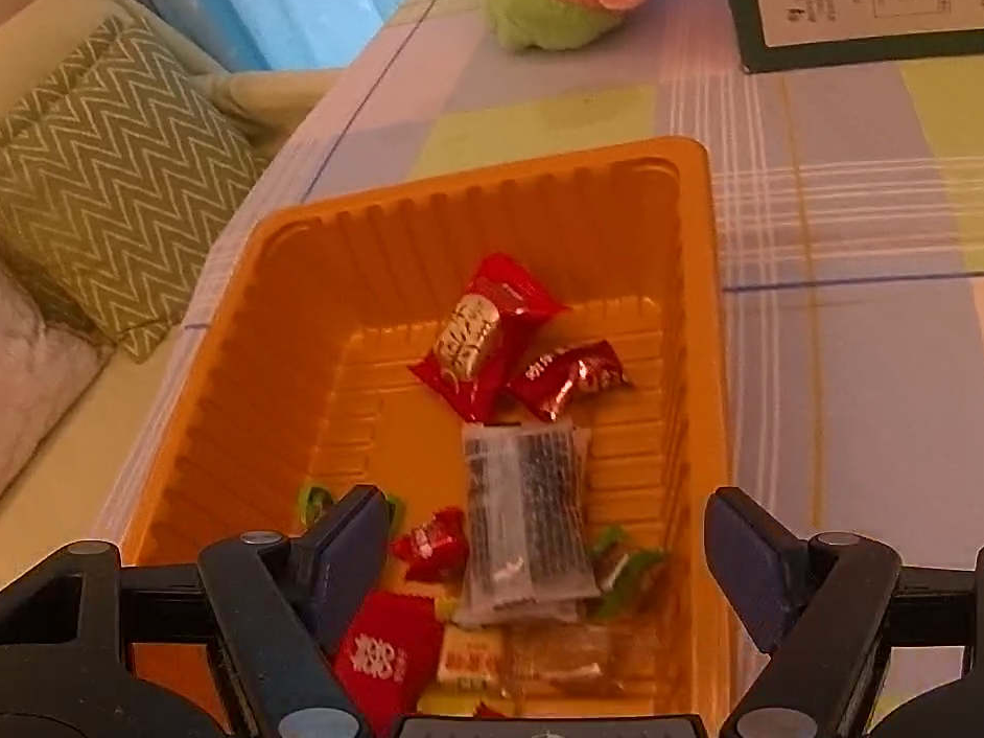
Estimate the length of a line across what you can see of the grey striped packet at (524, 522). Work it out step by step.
Physical size ≈ 4.1 cm
Opposite edges: (466, 526), (582, 520)
Size in pixels = √((582 − 466)² + (526 − 520)²) = 116 px
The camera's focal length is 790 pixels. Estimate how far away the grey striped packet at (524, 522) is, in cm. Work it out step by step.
Distance from the camera = focal length × physical size ÷ size in pixels = 790 × 4.1 ÷ 116 = 27.9 cm
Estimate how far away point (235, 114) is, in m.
1.17
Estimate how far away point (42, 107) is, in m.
0.95
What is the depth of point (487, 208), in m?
0.34
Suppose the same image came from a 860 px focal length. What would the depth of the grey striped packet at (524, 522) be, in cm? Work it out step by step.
Distance from the camera = focal length × physical size ÷ size in pixels = 860 × 4.1 ÷ 116 = 30.4 cm
